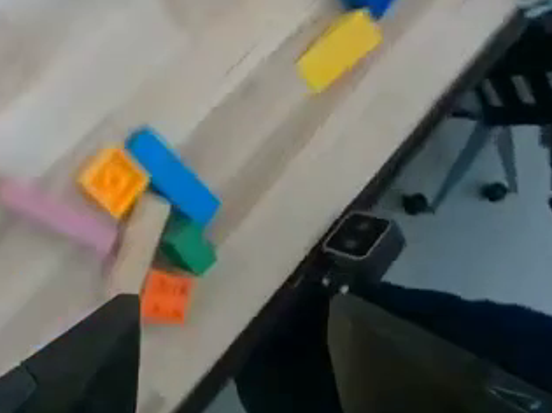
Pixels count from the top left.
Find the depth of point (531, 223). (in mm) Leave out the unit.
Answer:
2132
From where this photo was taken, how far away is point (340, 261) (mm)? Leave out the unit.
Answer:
440
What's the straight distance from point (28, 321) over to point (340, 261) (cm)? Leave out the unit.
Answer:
22.9
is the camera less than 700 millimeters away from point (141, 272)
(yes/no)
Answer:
yes
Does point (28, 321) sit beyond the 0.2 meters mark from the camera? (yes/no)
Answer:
yes
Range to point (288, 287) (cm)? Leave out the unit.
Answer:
45.0
